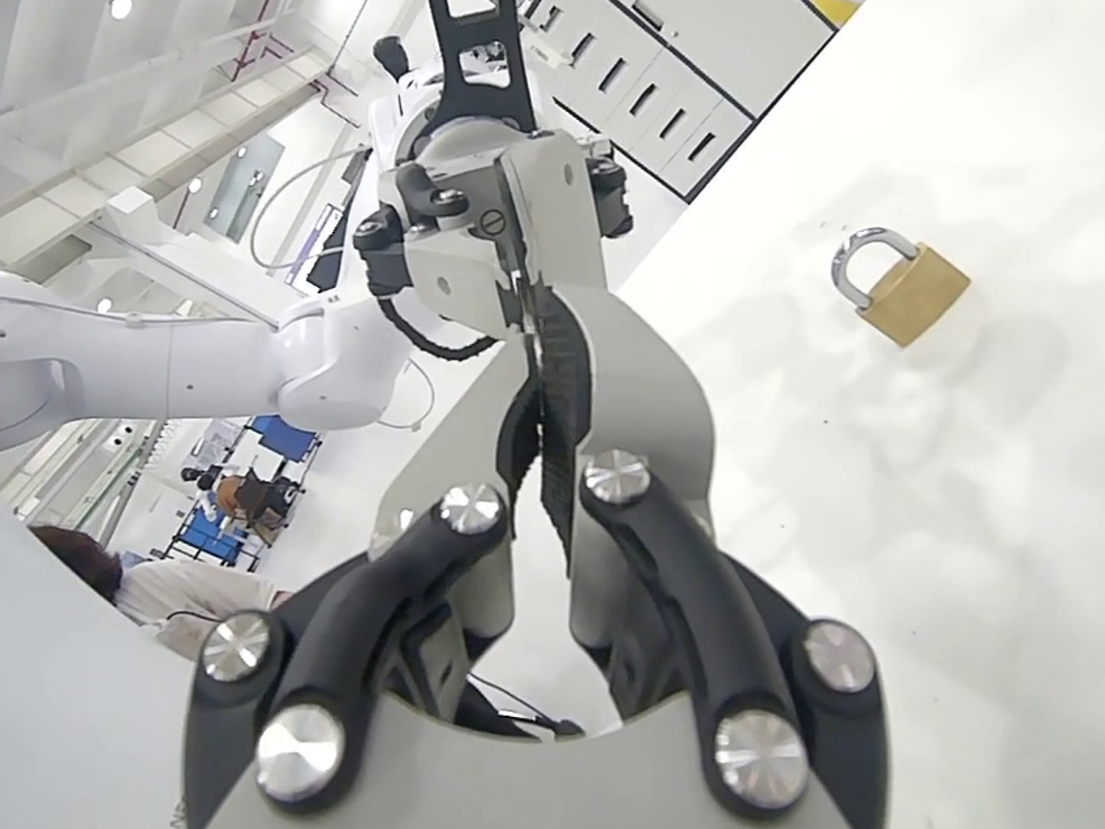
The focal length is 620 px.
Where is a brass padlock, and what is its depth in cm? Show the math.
Location: (902, 287)
Opposite edges: (862, 318), (922, 244)
Size in pixels = sqrt((922 - 862)**2 + (318 - 244)**2) = 95 px
Real size ~ 4.5 cm
Distance from the camera = focal length * real size / size in pixels = 620 * 4.5 / 95 = 29.4 cm
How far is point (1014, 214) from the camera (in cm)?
29.1
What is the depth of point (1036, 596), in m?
0.20
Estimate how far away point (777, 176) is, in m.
0.51
